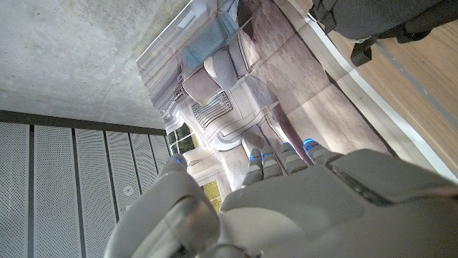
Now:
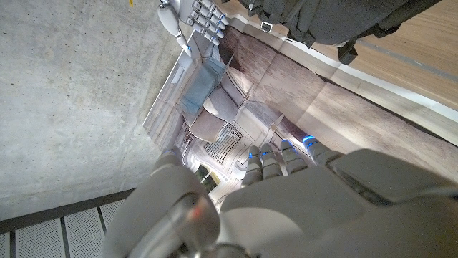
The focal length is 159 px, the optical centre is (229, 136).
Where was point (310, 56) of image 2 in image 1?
[327, 49]
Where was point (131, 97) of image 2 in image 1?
[130, 25]
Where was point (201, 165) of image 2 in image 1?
[185, 124]
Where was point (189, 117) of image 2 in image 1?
[186, 71]
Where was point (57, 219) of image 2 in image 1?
[26, 125]
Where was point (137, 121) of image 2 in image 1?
[131, 54]
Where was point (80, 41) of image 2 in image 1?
out of view
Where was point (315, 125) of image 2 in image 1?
[304, 123]
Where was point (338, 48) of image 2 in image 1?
[355, 44]
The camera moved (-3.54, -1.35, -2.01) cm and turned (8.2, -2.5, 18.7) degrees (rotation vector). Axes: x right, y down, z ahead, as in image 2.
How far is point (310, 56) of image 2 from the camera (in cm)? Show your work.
In image 1: (327, 49)
Lens distortion: small, but non-square pixels can throw off triangulation
Depth by eye ≈ 56.1 cm
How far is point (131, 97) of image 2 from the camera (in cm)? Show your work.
In image 1: (130, 25)
Lens distortion: small, but non-square pixels can throw off triangulation
Depth by eye ≈ 100.8 cm
